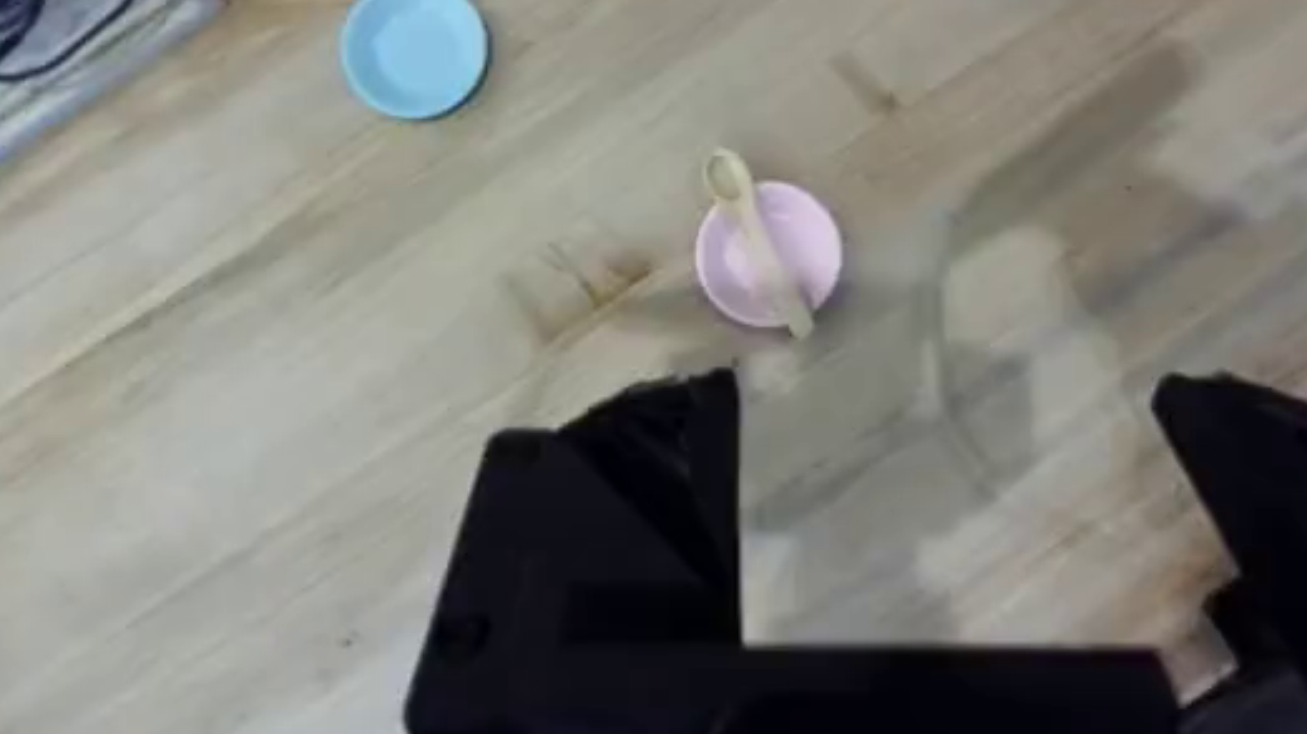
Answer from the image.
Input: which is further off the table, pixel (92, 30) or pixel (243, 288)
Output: Pixel (92, 30).
